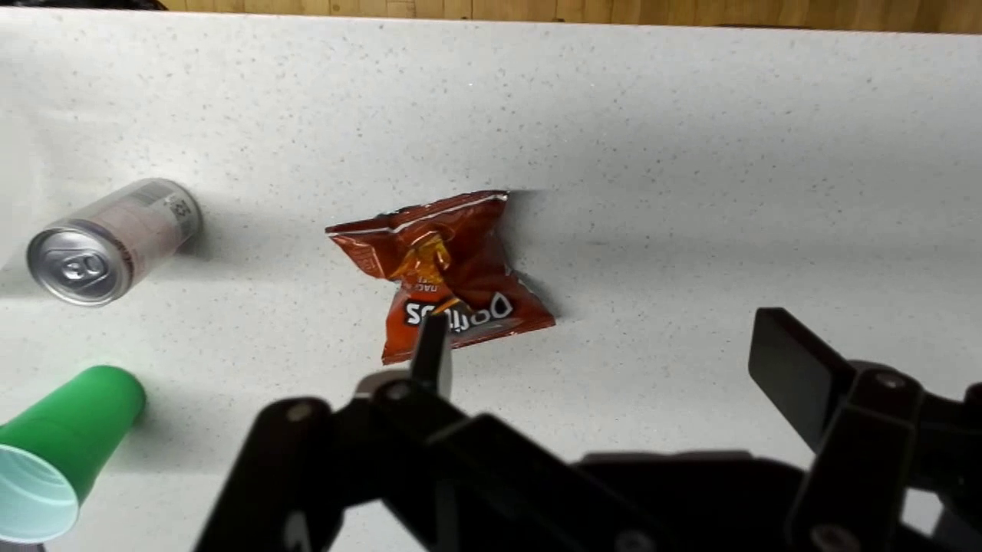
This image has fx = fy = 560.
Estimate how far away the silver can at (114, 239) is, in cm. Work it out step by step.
Physical size ≈ 5.7 cm
Endpoints: (95, 202), (136, 283)
Size in the image = √((136 − 95)² + (283 − 202)²) = 91 px
Distance = focal length × physical size ÷ size in the image = 560 × 5.7 ÷ 91 = 35.1 cm
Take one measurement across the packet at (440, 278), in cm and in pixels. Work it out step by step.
Physical size ≈ 10.8 cm
Endpoints: (422, 204), (458, 346)
Size in the image = √((458 − 422)² + (346 − 204)²) = 146 px
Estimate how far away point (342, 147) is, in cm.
41.0
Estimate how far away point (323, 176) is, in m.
0.419
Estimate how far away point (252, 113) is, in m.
0.399
